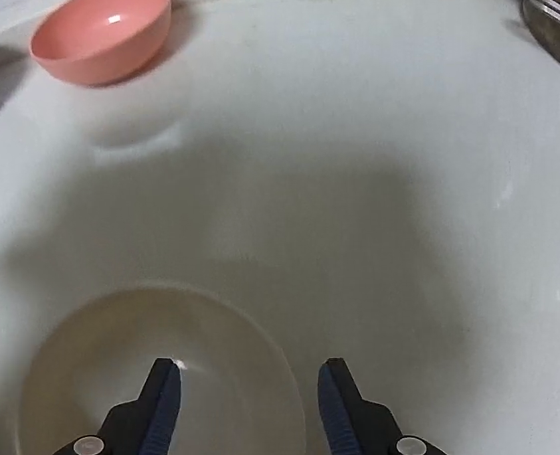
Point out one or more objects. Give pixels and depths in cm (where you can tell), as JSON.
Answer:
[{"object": "beige plate", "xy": [230, 321]}, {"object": "pink bowl", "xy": [103, 30], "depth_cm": 32.7}]

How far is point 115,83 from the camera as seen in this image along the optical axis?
1.023 ft

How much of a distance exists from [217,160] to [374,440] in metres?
0.217

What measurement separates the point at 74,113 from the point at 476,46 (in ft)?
1.186

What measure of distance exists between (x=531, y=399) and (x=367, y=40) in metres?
0.300

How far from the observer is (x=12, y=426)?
0.592 ft

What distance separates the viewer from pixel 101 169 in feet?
0.875

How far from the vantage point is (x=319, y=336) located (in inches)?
8.13

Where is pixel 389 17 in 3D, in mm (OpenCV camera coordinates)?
(107, -201, 346)

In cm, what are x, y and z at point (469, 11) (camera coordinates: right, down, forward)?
(20.4, -23.2, 35.9)

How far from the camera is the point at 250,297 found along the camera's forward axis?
0.716ft

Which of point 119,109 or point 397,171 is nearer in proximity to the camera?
point 397,171

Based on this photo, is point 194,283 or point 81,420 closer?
point 81,420

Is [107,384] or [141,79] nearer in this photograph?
[107,384]

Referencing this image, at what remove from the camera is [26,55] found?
0.354m

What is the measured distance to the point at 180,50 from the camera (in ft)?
1.076

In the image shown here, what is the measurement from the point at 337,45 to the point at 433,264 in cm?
20.5

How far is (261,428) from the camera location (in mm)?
183
